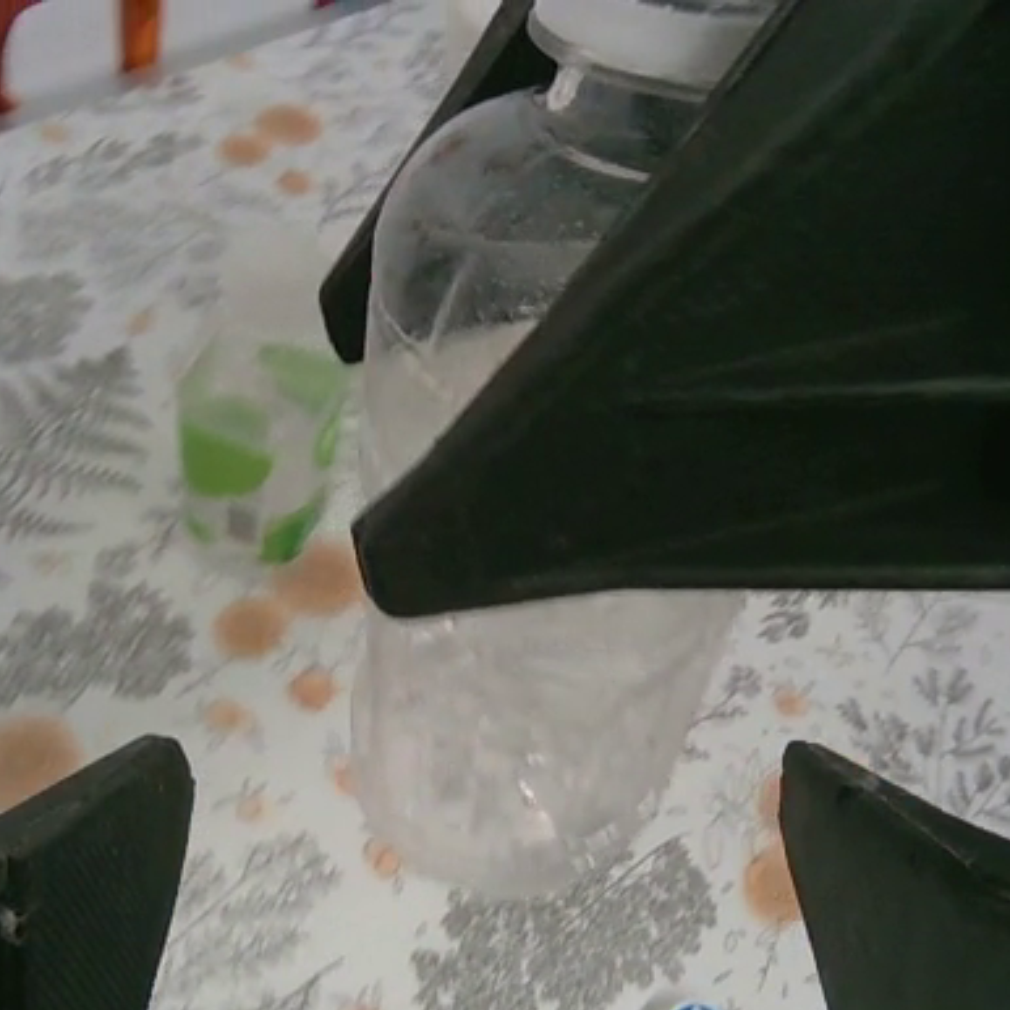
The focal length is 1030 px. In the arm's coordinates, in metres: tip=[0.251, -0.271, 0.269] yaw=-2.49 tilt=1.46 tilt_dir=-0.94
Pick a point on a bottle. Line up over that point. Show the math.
Bottle: at (524, 194)
Where the gripper would land: (480, 759)
Offset right in the image ≈ -0.008 m (as if seen from straight overhead; perspective puts the point's pixel right of the landing spot)
Offset up in the image ≈ 0.036 m
Image right, in the arm's axes = (cos(yaw), sin(yaw)) = (cos(-2.49), sin(-2.49)) = (-0.795, -0.606)
Image up, in the arm's axes = (-sin(yaw), cos(yaw)) = (0.606, -0.795)
Move = offset right · image right + offset up · image up = -0.008 · (-0.795, -0.606) + 0.036 · (0.606, -0.795) = (0.028, -0.024) m
Target = tip + move = (0.251, -0.271) + (0.028, -0.024) = (0.279, -0.295) m
Length of the move = √(0.028² + (-0.024)²) = 0.037 m
Lined up before moving (within 0.02 m)? 0.037 ≥ 0.02, so no
